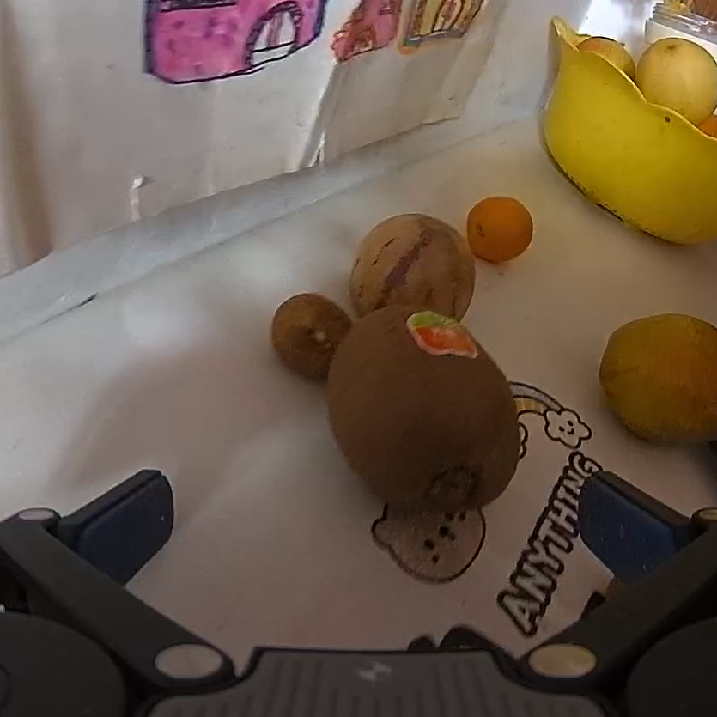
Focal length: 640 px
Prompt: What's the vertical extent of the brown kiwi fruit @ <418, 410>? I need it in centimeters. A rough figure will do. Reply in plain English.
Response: It's 5 cm tall.

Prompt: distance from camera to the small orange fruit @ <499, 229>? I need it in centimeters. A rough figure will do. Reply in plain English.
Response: That's 30 cm.

